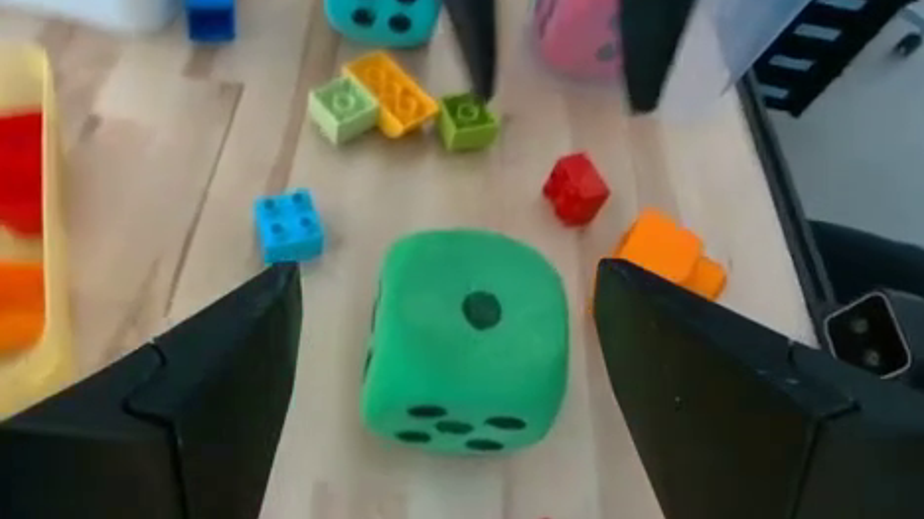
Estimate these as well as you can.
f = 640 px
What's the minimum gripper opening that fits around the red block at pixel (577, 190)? About 3.3 cm.
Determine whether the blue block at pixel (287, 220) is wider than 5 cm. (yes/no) No.
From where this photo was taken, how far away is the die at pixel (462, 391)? About 24.7 cm.
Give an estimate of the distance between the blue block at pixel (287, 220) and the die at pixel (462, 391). About 14.4 cm.
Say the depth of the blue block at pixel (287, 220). About 34.8 cm.
